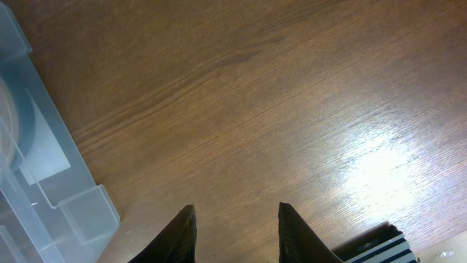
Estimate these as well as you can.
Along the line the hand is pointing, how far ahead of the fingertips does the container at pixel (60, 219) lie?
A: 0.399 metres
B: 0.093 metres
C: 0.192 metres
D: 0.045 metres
C
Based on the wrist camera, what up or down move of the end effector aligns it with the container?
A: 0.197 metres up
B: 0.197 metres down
B
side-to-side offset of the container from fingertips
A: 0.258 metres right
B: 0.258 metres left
B
